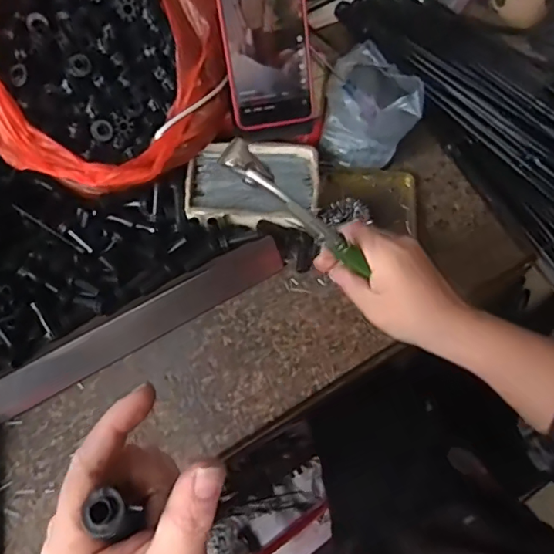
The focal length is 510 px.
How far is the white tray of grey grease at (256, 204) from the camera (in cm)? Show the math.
Opposite edges: (185, 185), (319, 185)
Actual span ≈ 13.3 cm
Span in pixels = 319 − 185 = 134 px
Distance from the camera = focal length × actual span / span in pixels = 510 × 13.3 / 134 = 50.6 cm
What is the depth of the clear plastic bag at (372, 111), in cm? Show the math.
Opposite edges: (395, 65), (330, 156)
Actual span ≈ 11.7 cm
Span in pixels = √((395 − 330)² + (156 − 65)²) = 112 px
Distance from the camera = focal length × actual span / span in pixels = 510 × 11.7 / 112 = 53.3 cm
